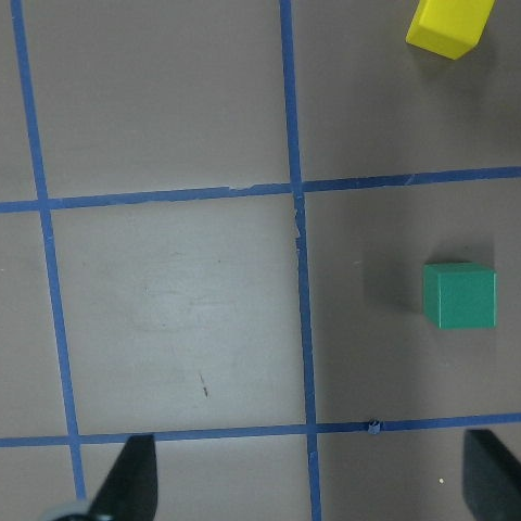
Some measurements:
### If the gripper fingers can only open to 0.09 metres, is the green block @ (460,290) too wide to fit between them?
Nope.

### Does the green block @ (460,290) need to move down or up in the image so that it reaches the yellow block @ (445,27)?
Up.

### hey, quick one: which side does the green block @ (460,290) need to scoot toward to be centred horizontally in the picture?
Left.

